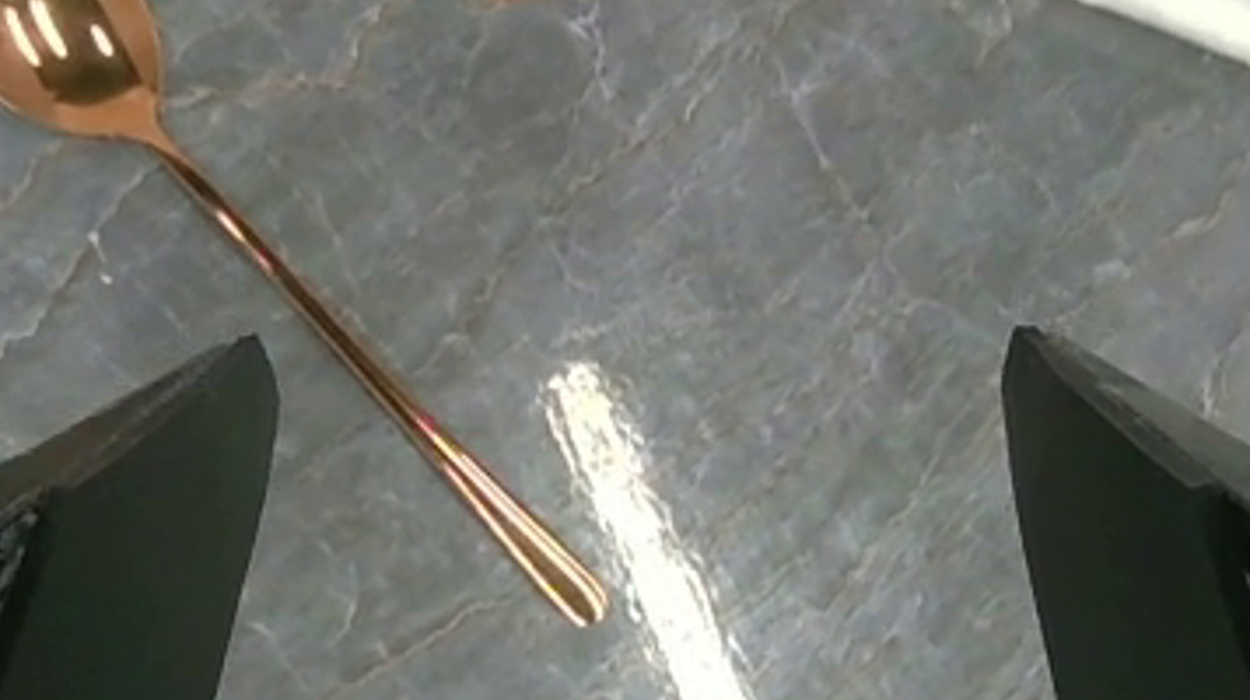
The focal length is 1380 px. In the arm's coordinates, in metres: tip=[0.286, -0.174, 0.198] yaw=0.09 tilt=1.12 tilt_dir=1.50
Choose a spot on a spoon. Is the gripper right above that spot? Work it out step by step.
Spoon: pixel (50, 26)
Going straight down, the gripper lands at: (404, 437)
Error right in the picture ≈ -0.081 m
Error up in the picture ≈ 0.084 m
Picture right, in the arm's axes = (cos(yaw), sin(yaw)) = (cos(0.09), sin(0.09)) = (0.996, 0.090)
Picture up, in the arm's axes = (-sin(yaw), cos(yaw)) = (-0.090, 0.996)
Move = error right × picture right + error up × picture up = -0.081 × (0.996, 0.090) + 0.084 × (-0.090, 0.996) = (-0.088, 0.076) m
New position = tip + move = (0.286, -0.174) + (-0.088, 0.076) = (0.198, -0.098) m
Distance to move = √((-0.088)² + 0.076²) = 0.116 m
Lined up (within 0.02 m)? 0.116 ≥ 0.02, so no
